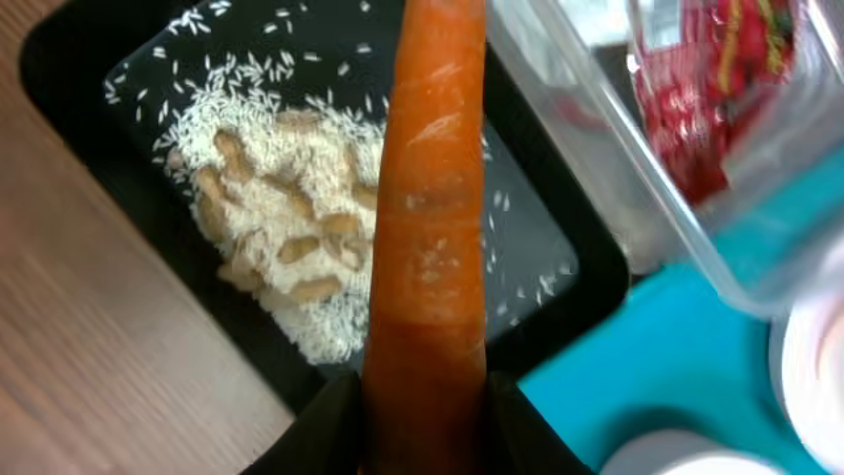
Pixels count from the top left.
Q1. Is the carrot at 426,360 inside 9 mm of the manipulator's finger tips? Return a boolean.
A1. false

